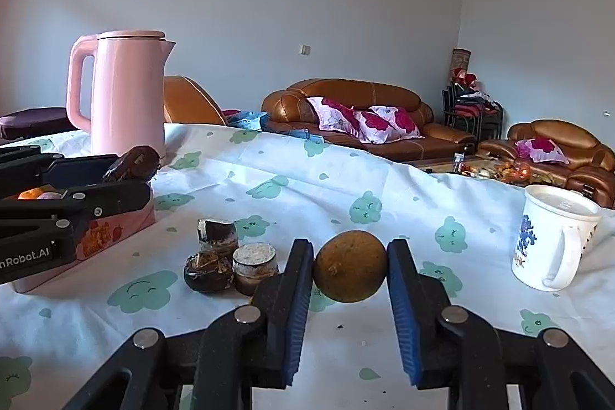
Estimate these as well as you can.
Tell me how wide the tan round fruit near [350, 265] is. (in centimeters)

Probably around 2.7 cm.

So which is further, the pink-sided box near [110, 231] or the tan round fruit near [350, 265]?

The pink-sided box is deeper.

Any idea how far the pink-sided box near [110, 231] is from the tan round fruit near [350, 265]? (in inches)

approx 11.6 in

